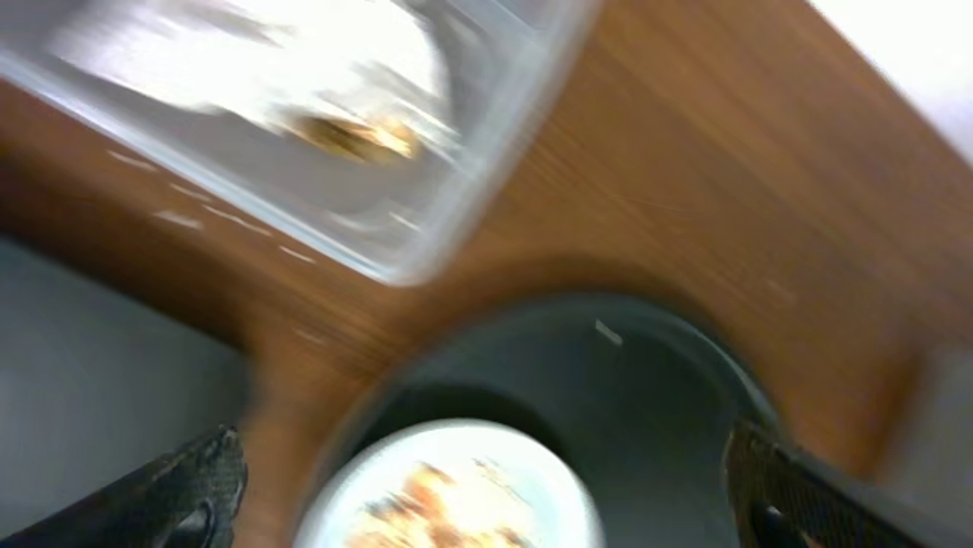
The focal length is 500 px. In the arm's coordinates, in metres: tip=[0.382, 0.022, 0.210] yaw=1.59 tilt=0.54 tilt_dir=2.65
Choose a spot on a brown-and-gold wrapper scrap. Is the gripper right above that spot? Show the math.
Brown-and-gold wrapper scrap: at (358, 139)
Where the gripper would land: (388, 331)
Error right in the picture ≈ -0.020 m
Error up in the picture ≈ 0.110 m
Picture right, in the arm's axes = (cos(yaw), sin(yaw)) = (cos(1.59), sin(1.59)) = (-0.019, 1.000)
Picture up, in the arm's axes = (-sin(yaw), cos(yaw)) = (-1.000, -0.019)
Move = error right × picture right + error up × picture up = -0.020 × (-0.019, 1.000) + 0.110 × (-1.000, -0.019) = (-0.110, -0.022) m
Target = tip + move = (0.382, 0.022) + (-0.110, -0.022) = (0.272, 0.000) m
Distance to move = √((-0.110)² + (-0.022)²) = 0.112 m
Lined up (within 0.02 m)? 0.112 ≥ 0.02, so no
